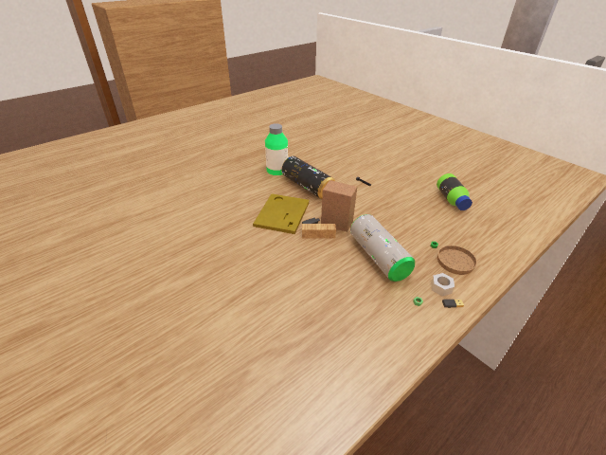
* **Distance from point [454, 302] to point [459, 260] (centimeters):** 11.1 cm
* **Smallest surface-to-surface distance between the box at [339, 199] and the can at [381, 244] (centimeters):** 1.7 cm
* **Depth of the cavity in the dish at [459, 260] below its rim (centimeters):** 0.8 cm
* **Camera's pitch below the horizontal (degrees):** 39 degrees
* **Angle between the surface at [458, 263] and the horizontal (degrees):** 1 degree
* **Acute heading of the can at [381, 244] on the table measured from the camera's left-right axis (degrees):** 66 degrees
